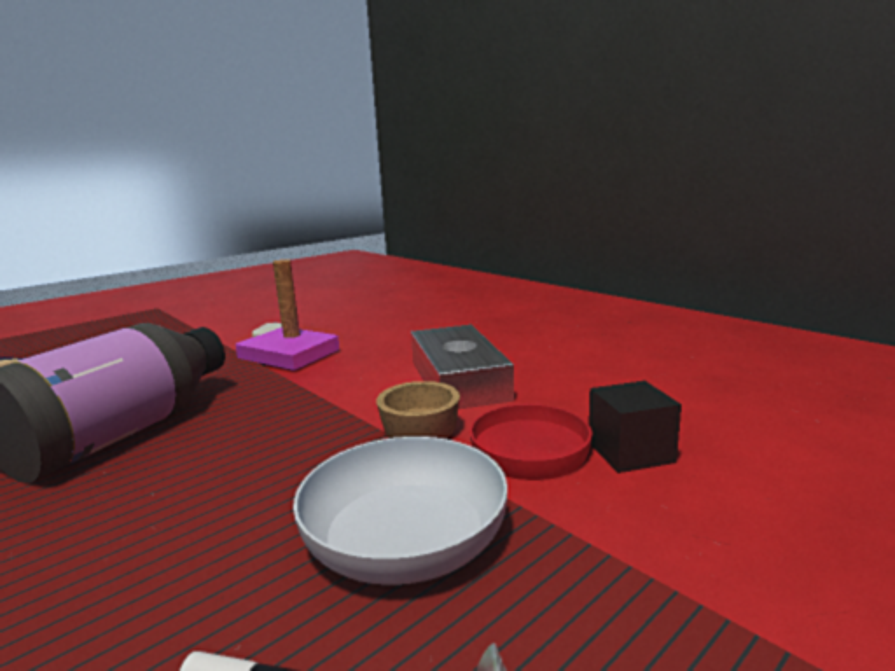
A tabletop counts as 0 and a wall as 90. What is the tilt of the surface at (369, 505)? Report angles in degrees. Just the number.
0
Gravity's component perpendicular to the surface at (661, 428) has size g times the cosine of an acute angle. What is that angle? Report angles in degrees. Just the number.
90
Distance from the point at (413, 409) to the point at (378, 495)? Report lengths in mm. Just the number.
82
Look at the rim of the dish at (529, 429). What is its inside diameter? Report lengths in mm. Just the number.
58
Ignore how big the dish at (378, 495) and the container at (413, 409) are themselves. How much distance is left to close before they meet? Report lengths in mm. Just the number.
26
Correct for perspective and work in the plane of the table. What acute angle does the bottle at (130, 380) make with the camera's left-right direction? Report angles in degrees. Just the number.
64
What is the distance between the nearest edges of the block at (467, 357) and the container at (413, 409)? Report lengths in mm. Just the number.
5
